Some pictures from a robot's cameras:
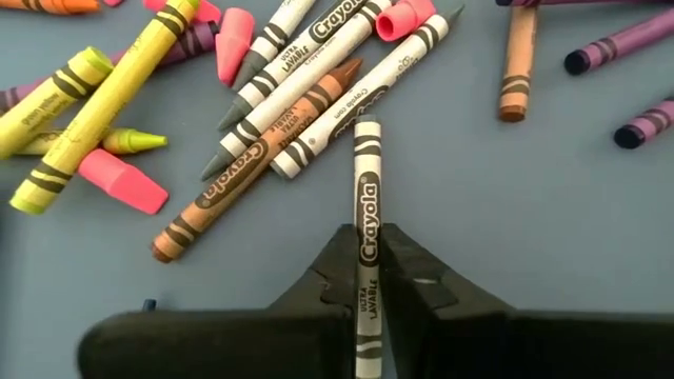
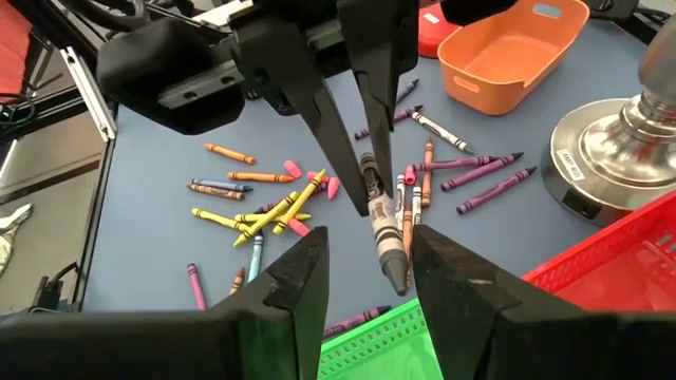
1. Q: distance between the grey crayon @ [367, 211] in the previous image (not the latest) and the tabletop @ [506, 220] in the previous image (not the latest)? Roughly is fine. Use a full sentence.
As the crow flies, the grey crayon @ [367, 211] in the previous image (not the latest) to the tabletop @ [506, 220] in the previous image (not the latest) is 5 cm.
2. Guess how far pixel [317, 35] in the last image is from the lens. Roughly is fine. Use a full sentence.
Relative to the camera, pixel [317, 35] in the last image sits at a depth of 15 cm.
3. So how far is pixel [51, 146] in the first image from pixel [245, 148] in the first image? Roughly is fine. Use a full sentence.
Taking depth into account, pixel [51, 146] in the first image and pixel [245, 148] in the first image are 6 cm apart.
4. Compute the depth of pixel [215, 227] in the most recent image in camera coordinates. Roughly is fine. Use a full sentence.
Along the camera's viewing axis, pixel [215, 227] in the most recent image is 41 cm out.
